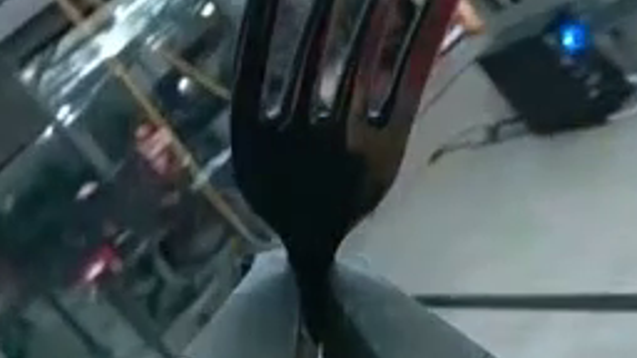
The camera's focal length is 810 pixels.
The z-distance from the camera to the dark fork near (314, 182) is 0.10 metres.
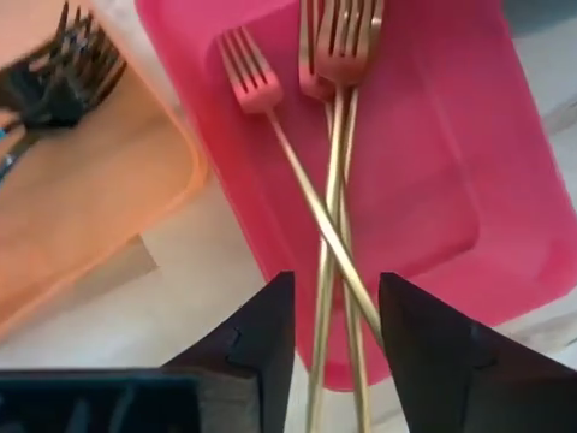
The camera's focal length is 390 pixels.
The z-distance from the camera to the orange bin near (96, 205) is 0.22 metres.
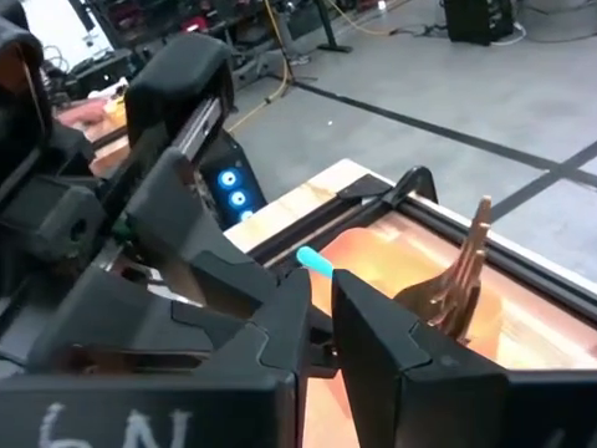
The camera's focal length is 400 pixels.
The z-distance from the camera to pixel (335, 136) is 2.81 metres.
